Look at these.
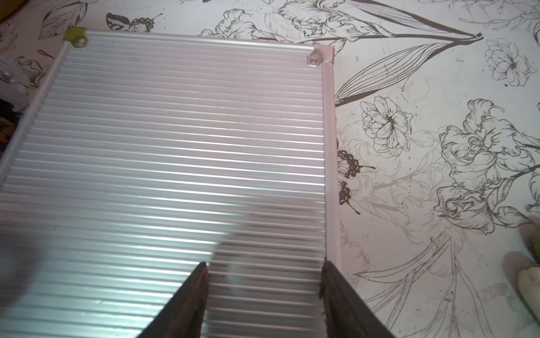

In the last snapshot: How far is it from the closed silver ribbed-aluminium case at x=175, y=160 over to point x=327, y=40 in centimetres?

approx. 22.5 cm

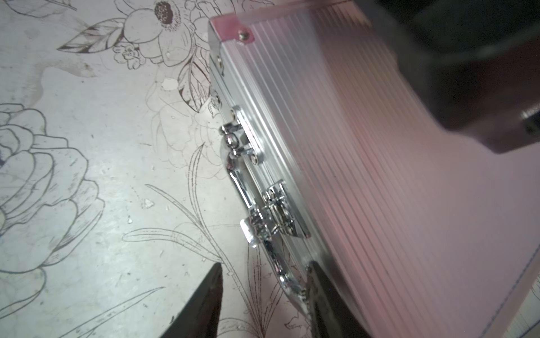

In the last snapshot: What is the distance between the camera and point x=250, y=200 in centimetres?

approx. 12.9 cm

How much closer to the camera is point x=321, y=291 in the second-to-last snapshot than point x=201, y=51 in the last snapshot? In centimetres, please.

7.0 cm

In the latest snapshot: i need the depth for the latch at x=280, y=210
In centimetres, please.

approx. 10.3 cm

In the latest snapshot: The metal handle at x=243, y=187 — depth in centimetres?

approx. 13.0 cm

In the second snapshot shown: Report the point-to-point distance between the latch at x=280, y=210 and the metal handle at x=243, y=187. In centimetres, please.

approx. 3.7 cm

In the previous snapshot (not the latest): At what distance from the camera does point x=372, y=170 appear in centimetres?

approx. 18.6 cm

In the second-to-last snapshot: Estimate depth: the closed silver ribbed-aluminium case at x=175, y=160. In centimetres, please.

approx. 11.8 cm

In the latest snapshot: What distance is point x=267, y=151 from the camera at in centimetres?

approx. 9.6 cm

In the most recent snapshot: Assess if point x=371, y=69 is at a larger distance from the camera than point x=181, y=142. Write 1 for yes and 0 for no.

0

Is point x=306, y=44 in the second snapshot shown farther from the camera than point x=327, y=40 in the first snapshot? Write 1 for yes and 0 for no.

0

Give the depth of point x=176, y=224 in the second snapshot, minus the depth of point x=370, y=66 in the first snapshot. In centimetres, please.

-9.1 cm

